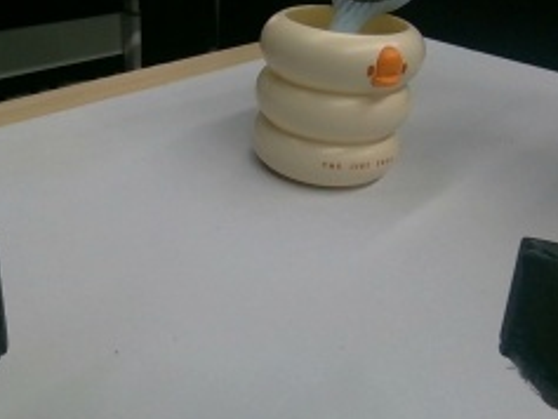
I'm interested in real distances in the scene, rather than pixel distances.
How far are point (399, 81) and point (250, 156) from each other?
0.12 metres

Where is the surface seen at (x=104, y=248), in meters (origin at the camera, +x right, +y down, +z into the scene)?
(-0.095, 0.021, 0.268)

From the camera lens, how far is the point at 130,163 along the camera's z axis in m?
0.35

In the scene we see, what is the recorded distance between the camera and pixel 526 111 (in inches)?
20.71

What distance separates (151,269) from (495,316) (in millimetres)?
174

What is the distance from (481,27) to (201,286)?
2.427 ft

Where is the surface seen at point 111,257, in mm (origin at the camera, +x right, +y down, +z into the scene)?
(-89, 26, 263)

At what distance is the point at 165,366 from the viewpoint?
211 millimetres

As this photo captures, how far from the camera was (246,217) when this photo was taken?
12.31 inches

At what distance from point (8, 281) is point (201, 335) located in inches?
3.98

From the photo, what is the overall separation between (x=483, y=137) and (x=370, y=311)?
265 millimetres

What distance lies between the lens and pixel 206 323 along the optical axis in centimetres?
23.5

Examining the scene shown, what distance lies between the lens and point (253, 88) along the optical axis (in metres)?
0.50

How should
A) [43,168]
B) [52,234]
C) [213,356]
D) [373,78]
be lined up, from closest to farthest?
[213,356]
[52,234]
[373,78]
[43,168]

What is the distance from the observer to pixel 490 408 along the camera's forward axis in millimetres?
221

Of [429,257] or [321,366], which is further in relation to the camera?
[429,257]

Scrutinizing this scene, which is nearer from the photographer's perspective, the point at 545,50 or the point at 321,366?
the point at 321,366

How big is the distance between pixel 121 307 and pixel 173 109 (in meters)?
0.24

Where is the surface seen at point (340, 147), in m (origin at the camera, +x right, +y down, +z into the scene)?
(0.037, -0.039, 0.331)

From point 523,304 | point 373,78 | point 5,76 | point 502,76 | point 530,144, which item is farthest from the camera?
point 5,76

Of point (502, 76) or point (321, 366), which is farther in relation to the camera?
point (502, 76)

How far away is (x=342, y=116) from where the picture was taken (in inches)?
12.49

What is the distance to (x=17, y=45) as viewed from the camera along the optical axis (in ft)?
5.28
